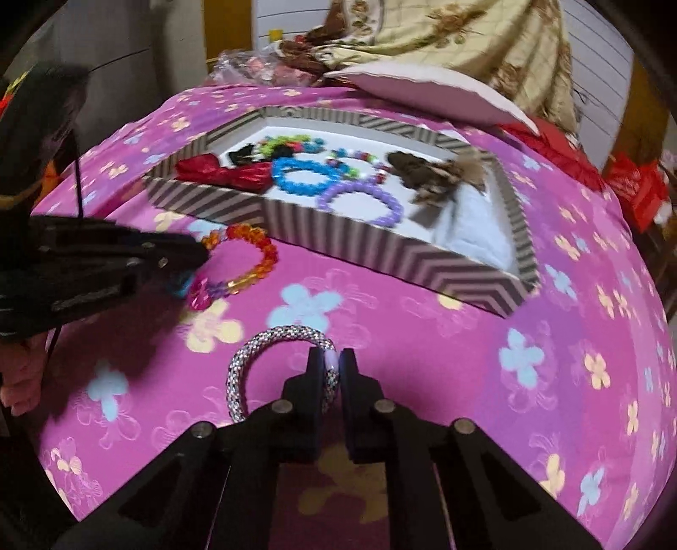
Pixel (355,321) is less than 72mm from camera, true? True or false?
false
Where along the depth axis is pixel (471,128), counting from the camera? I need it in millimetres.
400mm
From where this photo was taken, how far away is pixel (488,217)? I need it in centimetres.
14.6cm
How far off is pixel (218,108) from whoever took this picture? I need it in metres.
0.421m
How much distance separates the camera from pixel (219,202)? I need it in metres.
0.171m
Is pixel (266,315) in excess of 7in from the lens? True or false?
false
